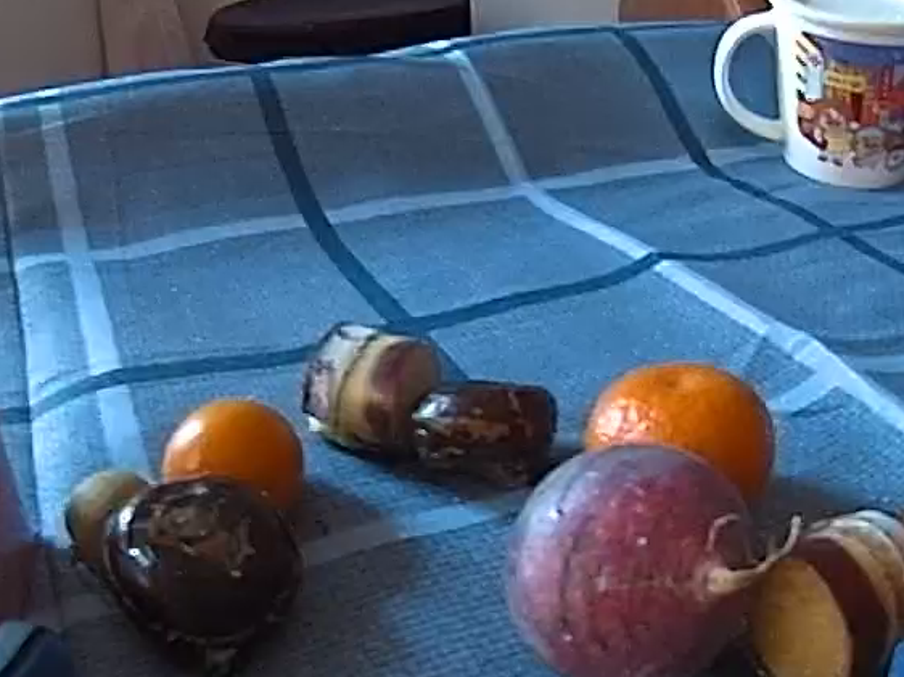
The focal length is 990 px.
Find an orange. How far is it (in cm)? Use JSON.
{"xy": [690, 406], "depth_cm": 23.5}
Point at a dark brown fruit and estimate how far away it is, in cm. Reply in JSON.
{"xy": [200, 558], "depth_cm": 20.1}
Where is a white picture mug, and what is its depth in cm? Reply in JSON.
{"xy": [861, 44], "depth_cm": 43.6}
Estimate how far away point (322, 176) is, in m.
0.447
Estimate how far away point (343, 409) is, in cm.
26.7
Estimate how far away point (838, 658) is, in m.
0.178
